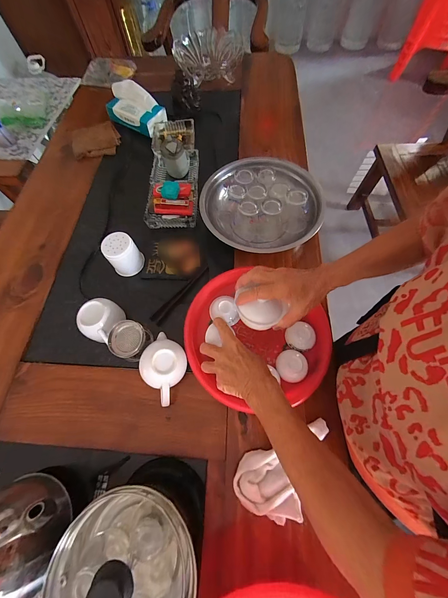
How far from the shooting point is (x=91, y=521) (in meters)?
0.379

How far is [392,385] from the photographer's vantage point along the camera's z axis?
0.957 ft

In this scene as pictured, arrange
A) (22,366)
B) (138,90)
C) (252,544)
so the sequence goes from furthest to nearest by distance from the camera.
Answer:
1. (138,90)
2. (22,366)
3. (252,544)

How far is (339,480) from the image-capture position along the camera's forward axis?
26.6 centimetres

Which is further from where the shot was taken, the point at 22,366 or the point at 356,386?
the point at 22,366

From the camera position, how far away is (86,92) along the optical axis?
0.776m

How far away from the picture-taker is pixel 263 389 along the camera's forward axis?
1.178 feet

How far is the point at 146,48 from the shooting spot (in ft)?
3.516

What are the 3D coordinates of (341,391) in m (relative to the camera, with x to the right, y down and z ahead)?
(0.173, 0.132, 0.405)

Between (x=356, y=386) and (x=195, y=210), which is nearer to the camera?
(x=356, y=386)

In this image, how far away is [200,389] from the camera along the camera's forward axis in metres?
0.473

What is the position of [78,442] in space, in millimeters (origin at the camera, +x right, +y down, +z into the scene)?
(-241, 228, 448)

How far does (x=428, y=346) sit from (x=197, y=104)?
0.846 m

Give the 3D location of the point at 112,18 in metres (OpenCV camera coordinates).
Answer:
(-0.719, -1.810, 1.391)

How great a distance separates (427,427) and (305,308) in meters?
0.184

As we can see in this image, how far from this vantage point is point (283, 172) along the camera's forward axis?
0.551 meters

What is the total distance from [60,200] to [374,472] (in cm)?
82.0

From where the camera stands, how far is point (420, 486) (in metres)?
0.246

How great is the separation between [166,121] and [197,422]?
0.775m

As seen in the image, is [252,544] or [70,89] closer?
[252,544]

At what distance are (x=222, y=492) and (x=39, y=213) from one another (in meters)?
0.695

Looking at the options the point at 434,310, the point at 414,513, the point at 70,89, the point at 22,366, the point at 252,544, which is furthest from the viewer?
the point at 70,89

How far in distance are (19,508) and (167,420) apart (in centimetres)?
20.6
